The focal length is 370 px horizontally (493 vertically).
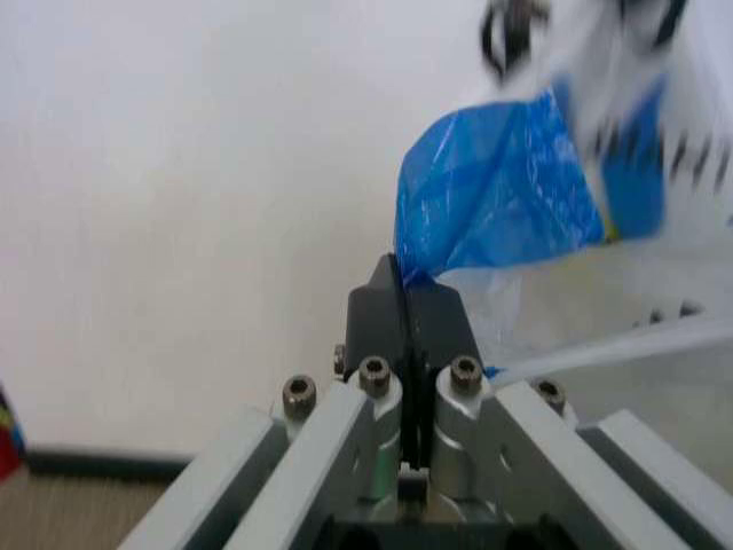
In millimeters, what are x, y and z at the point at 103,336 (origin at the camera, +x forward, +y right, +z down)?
(520, -368, 63)

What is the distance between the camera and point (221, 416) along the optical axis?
1.866ft

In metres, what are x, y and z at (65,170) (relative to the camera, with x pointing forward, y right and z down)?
(0.428, -0.346, -0.093)

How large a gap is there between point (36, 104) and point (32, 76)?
2.3cm

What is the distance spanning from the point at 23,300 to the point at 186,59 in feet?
1.195

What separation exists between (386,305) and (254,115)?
335 mm

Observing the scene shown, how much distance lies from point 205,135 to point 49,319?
328 millimetres

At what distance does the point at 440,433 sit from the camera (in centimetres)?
9.0

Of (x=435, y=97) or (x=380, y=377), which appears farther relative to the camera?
(x=435, y=97)

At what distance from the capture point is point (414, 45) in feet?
1.198

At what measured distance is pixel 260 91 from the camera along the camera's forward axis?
1.267ft

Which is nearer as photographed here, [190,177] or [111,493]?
[190,177]

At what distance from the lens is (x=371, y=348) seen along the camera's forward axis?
0.100m

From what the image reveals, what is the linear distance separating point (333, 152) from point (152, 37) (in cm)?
19.9

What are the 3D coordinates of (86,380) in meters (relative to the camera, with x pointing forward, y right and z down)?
(0.556, -0.420, 0.118)

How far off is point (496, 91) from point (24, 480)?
0.864m

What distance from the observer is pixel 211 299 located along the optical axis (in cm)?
48.7

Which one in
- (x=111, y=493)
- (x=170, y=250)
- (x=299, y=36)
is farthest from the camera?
(x=111, y=493)

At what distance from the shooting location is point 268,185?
425 mm

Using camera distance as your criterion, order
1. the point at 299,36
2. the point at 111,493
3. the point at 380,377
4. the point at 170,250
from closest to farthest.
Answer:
1. the point at 380,377
2. the point at 299,36
3. the point at 170,250
4. the point at 111,493

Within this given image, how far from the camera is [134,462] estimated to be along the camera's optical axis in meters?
0.620

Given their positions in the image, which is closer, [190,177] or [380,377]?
[380,377]

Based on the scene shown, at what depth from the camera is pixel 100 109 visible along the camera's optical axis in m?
0.399
